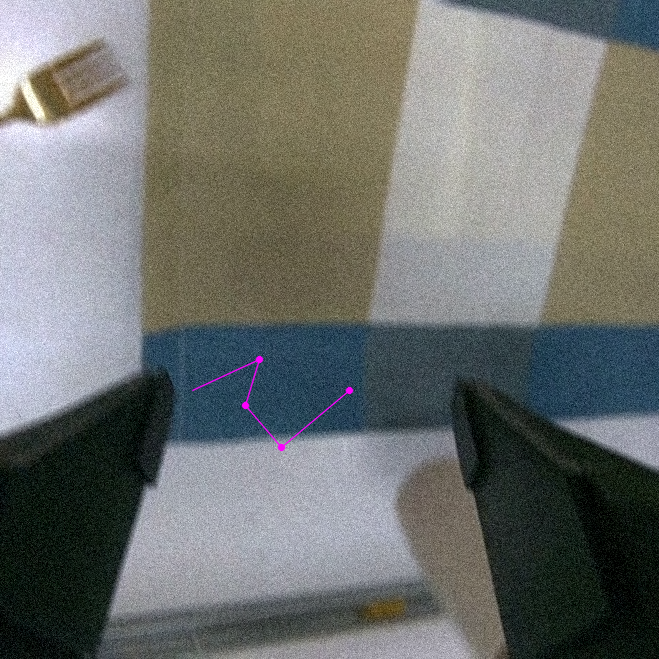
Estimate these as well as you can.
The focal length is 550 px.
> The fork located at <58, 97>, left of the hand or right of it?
left
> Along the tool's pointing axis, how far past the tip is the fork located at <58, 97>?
0.173 m
